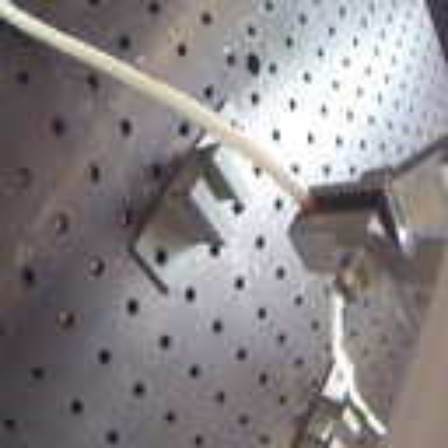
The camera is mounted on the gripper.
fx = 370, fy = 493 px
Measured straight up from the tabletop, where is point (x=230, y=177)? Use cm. 2.9
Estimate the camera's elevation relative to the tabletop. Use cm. 17.7
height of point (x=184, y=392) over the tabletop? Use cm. 0.0
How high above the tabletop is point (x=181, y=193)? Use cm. 1.9
